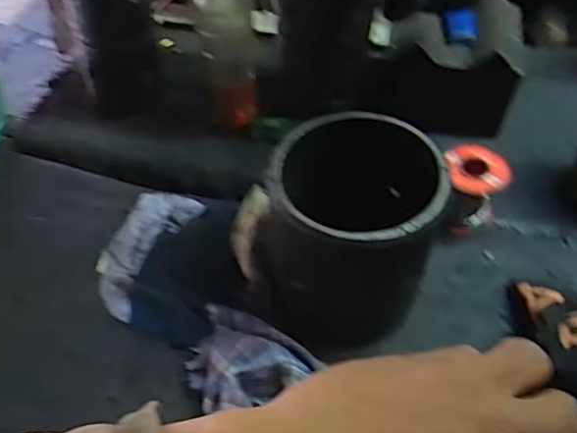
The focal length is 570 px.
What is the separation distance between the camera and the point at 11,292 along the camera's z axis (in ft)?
1.483

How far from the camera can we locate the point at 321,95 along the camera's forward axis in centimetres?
56.1

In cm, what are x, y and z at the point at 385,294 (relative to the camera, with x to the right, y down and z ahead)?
(6.4, 5.4, 40.3)

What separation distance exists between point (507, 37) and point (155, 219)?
1.193 ft

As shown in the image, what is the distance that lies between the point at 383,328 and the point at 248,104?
10.72 inches

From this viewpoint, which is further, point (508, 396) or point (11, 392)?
point (11, 392)

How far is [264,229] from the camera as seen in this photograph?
0.444 m

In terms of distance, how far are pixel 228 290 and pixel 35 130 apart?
0.304 metres

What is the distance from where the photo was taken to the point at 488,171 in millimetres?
477

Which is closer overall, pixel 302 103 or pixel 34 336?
pixel 34 336

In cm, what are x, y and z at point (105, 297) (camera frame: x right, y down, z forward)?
(-15.2, 6.7, 45.5)

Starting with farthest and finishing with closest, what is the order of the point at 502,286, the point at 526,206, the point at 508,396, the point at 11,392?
the point at 526,206 > the point at 502,286 > the point at 11,392 > the point at 508,396

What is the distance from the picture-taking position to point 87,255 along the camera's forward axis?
0.478 meters

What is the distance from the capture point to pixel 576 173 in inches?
21.46

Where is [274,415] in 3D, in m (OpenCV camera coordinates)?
(-0.005, 0.067, 0.189)

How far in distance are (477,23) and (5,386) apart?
524 mm

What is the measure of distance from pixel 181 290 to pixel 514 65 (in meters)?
0.360

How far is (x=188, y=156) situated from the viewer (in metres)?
0.580

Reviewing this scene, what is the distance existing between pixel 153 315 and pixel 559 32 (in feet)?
2.659

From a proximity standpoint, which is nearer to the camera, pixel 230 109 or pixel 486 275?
pixel 486 275

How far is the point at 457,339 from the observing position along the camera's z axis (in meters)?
0.445

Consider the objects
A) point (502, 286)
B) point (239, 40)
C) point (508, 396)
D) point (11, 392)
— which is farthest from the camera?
point (239, 40)

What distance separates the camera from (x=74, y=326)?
43.8cm
